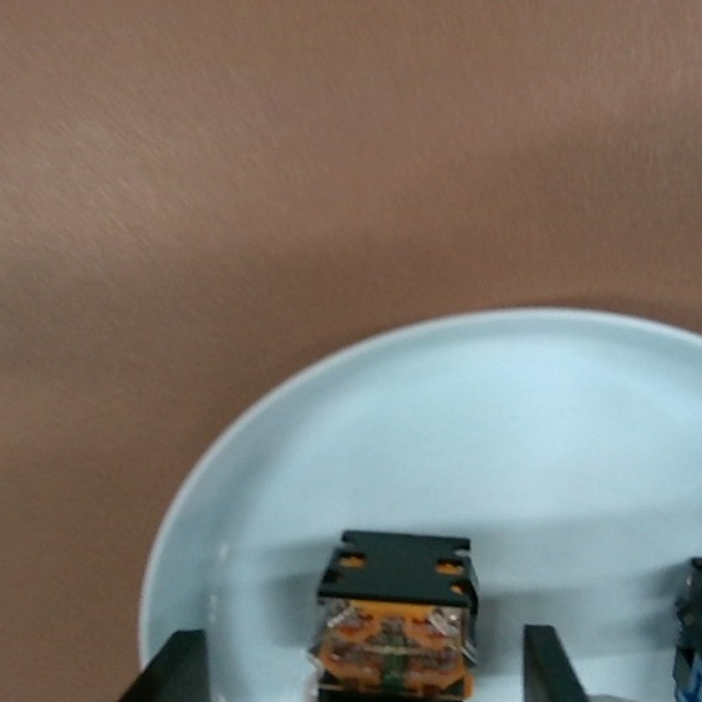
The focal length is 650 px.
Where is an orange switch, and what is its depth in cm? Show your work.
Location: (393, 642)
Endpoints: (312, 660), (472, 673)
Size in the image = sqrt((472 - 312)^2 + (673 - 660)^2) = 161 px
Physical size: about 3.4 cm
Depth = focal length * physical size / size in the image = 650 * 3.4 / 161 = 13.7 cm
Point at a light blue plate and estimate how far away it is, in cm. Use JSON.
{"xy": [539, 433], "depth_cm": 14.5}
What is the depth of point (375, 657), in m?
0.137
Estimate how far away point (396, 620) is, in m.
0.135
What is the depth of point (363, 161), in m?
0.134
